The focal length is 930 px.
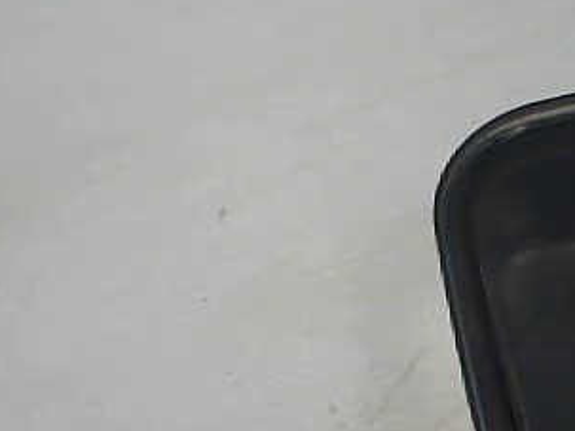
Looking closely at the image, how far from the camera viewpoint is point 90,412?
34.1 centimetres

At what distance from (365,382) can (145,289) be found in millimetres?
95

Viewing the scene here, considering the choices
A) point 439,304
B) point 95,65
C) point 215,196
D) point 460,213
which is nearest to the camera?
point 460,213

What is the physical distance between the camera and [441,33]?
0.406 m

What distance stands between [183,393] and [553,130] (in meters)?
0.159

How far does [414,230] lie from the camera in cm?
35.6

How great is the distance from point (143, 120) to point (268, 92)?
0.180 feet

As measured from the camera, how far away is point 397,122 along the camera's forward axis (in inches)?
15.16

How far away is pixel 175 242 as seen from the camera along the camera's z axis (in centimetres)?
37.3

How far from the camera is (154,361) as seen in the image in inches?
13.67

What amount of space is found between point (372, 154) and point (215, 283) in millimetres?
82

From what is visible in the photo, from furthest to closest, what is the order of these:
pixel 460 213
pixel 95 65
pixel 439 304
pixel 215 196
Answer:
pixel 95 65
pixel 215 196
pixel 439 304
pixel 460 213

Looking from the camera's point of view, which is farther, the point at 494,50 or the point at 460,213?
the point at 494,50

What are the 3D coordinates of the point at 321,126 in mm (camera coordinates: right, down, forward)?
(14, -37, 391)

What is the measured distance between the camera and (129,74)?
42.5cm

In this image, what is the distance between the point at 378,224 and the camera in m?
0.360

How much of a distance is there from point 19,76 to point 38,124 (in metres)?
0.030

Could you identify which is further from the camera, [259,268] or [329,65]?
[329,65]

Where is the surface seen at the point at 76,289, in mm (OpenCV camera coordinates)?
(-81, 29, 370)

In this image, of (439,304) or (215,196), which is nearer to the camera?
(439,304)

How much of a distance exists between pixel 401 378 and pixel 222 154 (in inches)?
4.94

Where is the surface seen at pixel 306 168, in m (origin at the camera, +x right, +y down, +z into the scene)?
(0.008, -0.019, 0.381)

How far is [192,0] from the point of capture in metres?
0.443
